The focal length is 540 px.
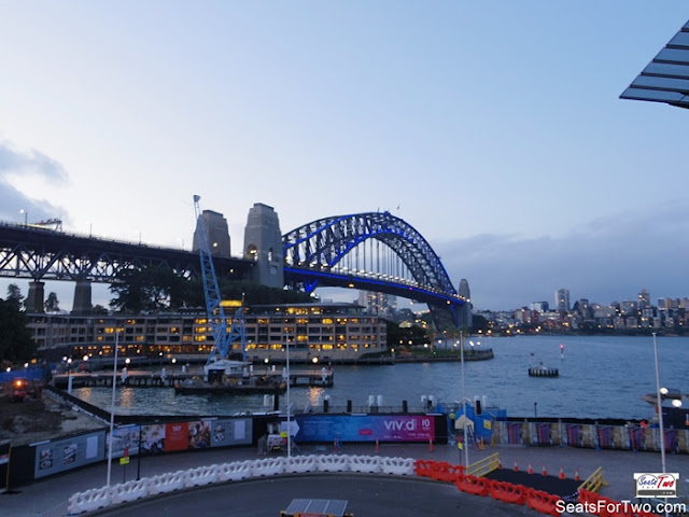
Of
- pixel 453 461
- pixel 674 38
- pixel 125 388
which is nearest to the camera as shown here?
pixel 674 38

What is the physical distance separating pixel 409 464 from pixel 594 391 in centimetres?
5409

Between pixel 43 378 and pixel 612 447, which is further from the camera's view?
pixel 43 378

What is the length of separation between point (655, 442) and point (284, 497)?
16.3 metres

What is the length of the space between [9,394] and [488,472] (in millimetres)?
38083

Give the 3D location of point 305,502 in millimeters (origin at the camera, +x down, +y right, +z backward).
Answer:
(6833, -1101, -15242)

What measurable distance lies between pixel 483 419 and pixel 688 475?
8.30 meters

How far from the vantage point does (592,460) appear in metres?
22.1

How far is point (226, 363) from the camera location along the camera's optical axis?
68.6m

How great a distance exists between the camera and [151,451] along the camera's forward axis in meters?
23.8

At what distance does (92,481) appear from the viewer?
20219 millimetres

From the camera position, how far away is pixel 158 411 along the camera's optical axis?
50.6 metres

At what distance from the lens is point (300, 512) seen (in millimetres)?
14305

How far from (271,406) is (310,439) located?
2106 centimetres

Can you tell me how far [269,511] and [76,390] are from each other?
5916 cm

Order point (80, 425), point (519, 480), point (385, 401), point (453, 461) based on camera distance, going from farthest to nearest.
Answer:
point (385, 401), point (80, 425), point (453, 461), point (519, 480)

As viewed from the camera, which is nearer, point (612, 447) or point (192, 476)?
point (192, 476)

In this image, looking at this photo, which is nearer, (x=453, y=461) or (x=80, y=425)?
(x=453, y=461)

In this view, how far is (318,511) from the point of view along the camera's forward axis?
1442 centimetres

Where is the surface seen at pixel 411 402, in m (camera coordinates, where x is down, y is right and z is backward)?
(14.01, 6.56, -53.03)

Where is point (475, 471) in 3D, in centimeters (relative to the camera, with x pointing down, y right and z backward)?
(768, 472, -1964)

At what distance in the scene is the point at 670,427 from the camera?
81.6 feet

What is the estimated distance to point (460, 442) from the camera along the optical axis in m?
23.6
